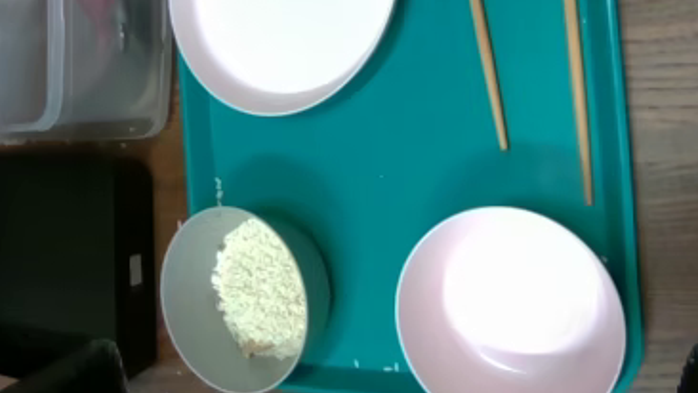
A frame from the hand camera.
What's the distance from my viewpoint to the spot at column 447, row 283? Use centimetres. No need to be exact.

36 centimetres.

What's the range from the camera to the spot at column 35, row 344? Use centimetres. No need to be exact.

58 centimetres from the camera.

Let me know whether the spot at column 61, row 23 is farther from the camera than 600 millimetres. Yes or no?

No

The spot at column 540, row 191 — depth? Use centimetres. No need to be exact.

Roughly 35 centimetres.

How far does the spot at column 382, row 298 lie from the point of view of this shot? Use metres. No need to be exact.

The camera is 0.40 metres from the spot at column 382, row 298.

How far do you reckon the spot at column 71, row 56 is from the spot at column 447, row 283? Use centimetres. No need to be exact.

Around 27 centimetres, point to point.

